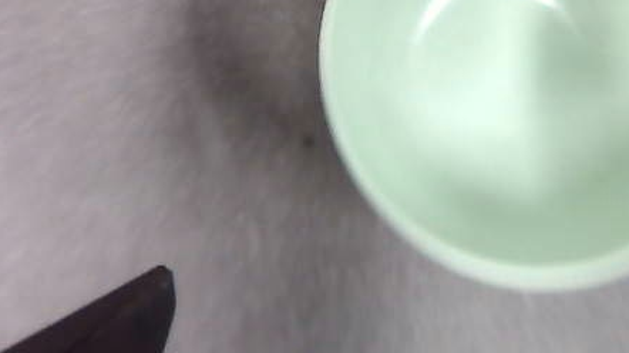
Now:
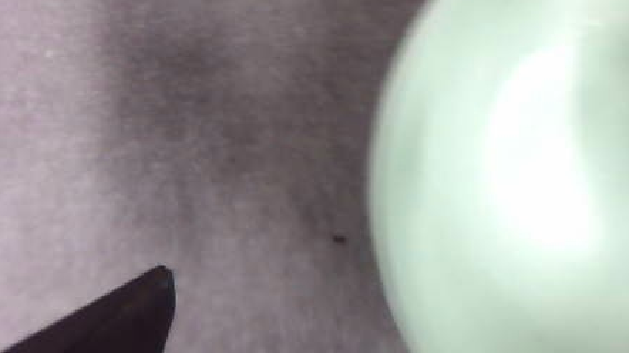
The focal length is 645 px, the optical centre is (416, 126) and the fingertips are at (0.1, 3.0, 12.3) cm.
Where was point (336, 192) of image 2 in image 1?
[303, 106]
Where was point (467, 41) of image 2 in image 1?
out of view
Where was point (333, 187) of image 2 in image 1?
[301, 102]
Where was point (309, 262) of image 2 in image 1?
[285, 160]
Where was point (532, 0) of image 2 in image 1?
out of view
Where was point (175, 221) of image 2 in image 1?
[184, 133]
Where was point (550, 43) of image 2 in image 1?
out of view
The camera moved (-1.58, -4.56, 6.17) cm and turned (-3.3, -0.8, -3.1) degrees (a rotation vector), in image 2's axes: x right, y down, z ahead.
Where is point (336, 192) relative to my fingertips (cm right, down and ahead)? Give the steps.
Same point in image 1: (303, 106)
Lens distortion: small
Without the rotation = (303, 106) rotated by (3.3, 0.8, 3.1) degrees = (314, 63)
Disparity in y = 63 − 192 = -129 px
Pixels from centre = 63 − 126 = -63 px
Depth = (focal length × move down − pixels from centre × move ahead) ÷ disparity = (645 × (-4.56) − (-63) × 6.17) ÷ (-129) = (-2941.2 − (-388.71)) ÷ (-129) = -2552.49 ÷ (-129) = 19.8 cm
Right of the camera = (x − centre x) × depth ÷ focal length = (336 − 416) × 19.8 ÷ 645 = -2.5 cm
Down from the camera = (y − centre y) × depth ÷ focal length = (192 − 126) × 19.8 ÷ 645 = 2.0 cm
From the fingertips = (right, down, depth) − fingertips = (-2.5, 2.0, 19.8) − (0.1, 3.0, 12.3) = (-2.6, -1.0, 7.5) cm
Would closing now pinch that exact spot? no
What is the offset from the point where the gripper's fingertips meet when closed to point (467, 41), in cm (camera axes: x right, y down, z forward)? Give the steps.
Same point in image 1: out of view, so can't triangulate
Estimated depth ≈ 16.5 cm
Right of the camera = (x − centre x) × depth ÷ focal length = (467 − 416) × 16.5 ÷ 645 = 1.3 cm
Down from the camera = (y − centre y) × depth ÷ focal length = (41 − 126) × 16.5 ÷ 645 = -2.2 cm
From the fingertips = (right, down, depth) − fingertips = (1.3, -2.2, 16.5) − (0.1, 3.0, 12.3) = (1.2, -5.2, 4.2) cm
Would closing now pinch that exact spot? no
